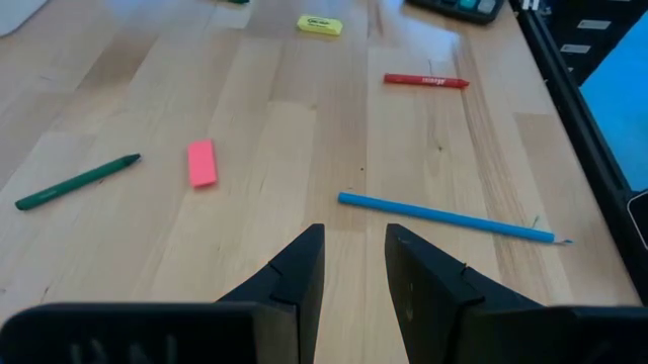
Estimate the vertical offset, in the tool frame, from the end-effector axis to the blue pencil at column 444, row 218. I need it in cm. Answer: It's 5.2 centimeters down in the gripper's frame.
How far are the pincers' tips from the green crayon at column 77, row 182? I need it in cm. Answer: Something like 25.1 centimeters.
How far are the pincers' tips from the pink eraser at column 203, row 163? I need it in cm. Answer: Something like 19.5 centimeters.
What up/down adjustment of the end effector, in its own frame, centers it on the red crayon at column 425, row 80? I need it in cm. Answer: It's 4.3 centimeters up in the gripper's frame.
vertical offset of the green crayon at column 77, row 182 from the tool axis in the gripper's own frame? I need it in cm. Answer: Move 2.9 centimeters down.
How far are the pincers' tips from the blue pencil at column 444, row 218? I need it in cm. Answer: Something like 15.6 centimeters.
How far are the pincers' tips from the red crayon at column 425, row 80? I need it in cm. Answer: Something like 27.0 centimeters.
